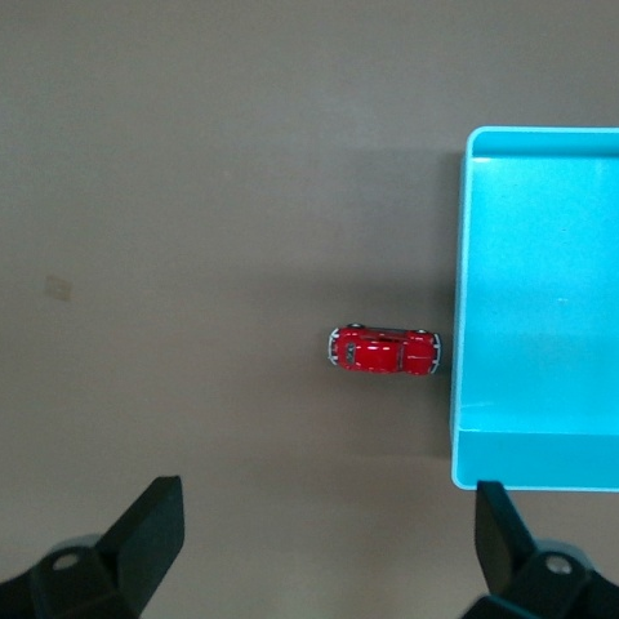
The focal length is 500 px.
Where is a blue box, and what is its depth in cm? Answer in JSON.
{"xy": [609, 250], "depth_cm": 50.3}
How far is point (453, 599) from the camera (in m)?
0.60
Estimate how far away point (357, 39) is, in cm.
47.5
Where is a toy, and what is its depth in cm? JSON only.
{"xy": [361, 348], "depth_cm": 50.4}
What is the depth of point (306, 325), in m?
0.54
